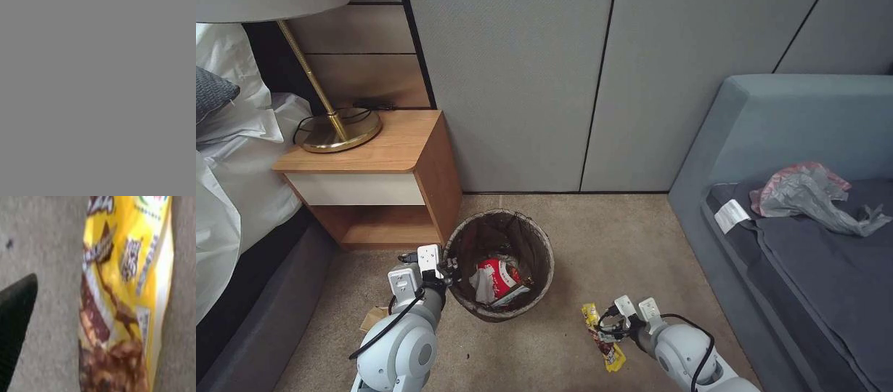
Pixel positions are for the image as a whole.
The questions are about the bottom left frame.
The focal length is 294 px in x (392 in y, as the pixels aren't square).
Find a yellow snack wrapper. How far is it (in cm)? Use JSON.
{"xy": [123, 288], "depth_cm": 20.7}
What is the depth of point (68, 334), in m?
0.233
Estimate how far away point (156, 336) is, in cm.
21.9
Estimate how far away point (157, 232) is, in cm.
22.3
